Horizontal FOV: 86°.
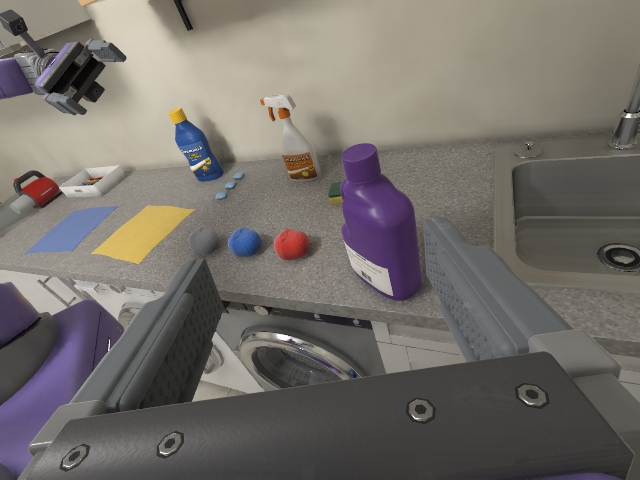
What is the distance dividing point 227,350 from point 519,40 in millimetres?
1296

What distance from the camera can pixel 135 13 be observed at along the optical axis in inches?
42.35

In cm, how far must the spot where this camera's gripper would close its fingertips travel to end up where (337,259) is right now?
63.5

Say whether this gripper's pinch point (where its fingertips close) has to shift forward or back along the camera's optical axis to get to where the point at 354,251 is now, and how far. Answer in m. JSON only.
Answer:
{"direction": "forward", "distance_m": 0.499}

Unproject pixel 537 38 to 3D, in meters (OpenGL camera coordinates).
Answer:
(0.499, 0.462, -0.784)

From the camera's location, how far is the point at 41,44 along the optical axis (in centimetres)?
129.1

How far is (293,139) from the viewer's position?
1005 millimetres

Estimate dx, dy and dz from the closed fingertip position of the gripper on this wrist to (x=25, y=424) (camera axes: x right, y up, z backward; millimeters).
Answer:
(-338, -200, -240)

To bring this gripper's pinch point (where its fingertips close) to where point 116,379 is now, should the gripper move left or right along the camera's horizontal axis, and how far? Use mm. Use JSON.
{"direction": "left", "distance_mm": 53}

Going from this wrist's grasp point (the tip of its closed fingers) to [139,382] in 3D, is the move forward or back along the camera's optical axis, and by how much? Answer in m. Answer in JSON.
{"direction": "back", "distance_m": 0.063}

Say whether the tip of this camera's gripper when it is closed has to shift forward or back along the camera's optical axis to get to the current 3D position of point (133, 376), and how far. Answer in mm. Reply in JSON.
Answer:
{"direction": "back", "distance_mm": 62}

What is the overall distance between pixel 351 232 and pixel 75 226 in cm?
123.5

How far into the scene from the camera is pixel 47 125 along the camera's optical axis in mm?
1617

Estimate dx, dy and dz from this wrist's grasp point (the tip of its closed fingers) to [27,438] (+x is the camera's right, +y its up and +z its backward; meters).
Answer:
(-0.322, -0.208, -0.225)

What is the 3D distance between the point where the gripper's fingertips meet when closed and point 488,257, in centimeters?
7.1

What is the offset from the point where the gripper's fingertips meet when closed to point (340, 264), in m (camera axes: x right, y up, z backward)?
(0.047, -0.043, -0.618)

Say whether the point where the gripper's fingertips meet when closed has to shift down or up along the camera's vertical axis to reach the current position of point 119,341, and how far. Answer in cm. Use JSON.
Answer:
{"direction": "down", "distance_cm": 2.0}

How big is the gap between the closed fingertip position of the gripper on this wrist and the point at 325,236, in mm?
707

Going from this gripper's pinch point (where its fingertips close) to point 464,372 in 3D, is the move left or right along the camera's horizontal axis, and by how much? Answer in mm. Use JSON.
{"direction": "right", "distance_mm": 27}

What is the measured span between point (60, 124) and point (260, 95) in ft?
3.62
